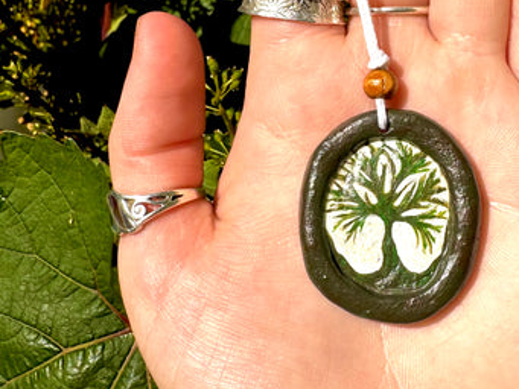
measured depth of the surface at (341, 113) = 0.27 meters
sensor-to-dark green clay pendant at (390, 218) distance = 0.26 meters
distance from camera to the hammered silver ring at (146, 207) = 0.25 meters
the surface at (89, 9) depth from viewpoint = 0.29 meters
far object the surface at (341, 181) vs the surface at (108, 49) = the surface at (108, 49)
